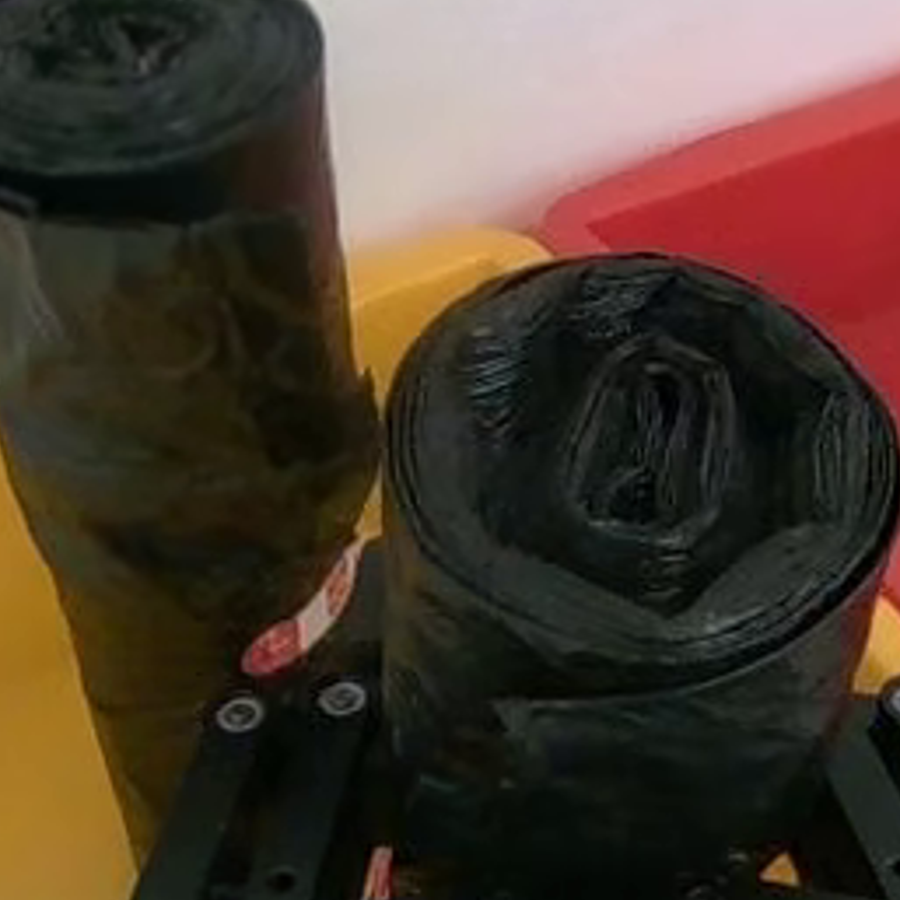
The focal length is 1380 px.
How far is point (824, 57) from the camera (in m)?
0.336
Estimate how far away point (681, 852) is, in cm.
12.8
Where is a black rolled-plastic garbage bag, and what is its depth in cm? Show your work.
Pixel: (646, 481)
Edges: (644, 257), (644, 877)
Size in pixels = 877 − 257 = 620 px
Actual size ≈ 6.0 cm
Depth = focal length × actual size / size in pixels = 1380 × 6.0 / 620 = 13.4 cm
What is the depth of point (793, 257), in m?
0.351
